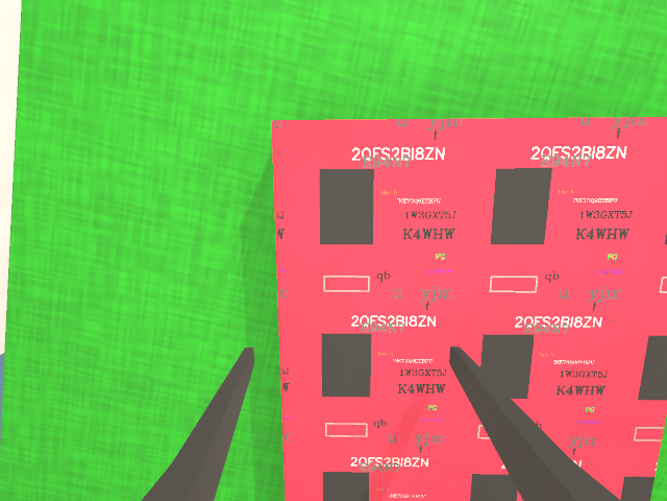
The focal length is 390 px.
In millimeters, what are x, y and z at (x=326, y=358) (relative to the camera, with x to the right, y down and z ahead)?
(-2, 39, 143)

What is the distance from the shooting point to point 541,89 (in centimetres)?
14.5

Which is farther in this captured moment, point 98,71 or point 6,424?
point 6,424

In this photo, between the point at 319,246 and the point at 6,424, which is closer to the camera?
the point at 319,246

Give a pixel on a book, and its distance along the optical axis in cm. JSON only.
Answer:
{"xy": [479, 276], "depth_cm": 13.5}

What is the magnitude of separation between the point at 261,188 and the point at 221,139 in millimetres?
24

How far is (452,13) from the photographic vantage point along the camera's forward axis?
0.460ft

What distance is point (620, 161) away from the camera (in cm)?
12.6

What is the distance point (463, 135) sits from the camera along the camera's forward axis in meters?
0.12

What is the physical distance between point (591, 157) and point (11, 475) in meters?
0.28

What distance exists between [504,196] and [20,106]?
0.598ft

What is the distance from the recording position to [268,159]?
0.501ft

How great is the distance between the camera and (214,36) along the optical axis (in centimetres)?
14.4

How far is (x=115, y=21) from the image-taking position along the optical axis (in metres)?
0.14

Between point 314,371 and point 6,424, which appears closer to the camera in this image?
point 314,371

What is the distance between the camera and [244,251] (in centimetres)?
16.1

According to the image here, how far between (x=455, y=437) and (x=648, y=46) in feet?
0.52

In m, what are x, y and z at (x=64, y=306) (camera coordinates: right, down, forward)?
(-0.115, 0.024, 0.168)
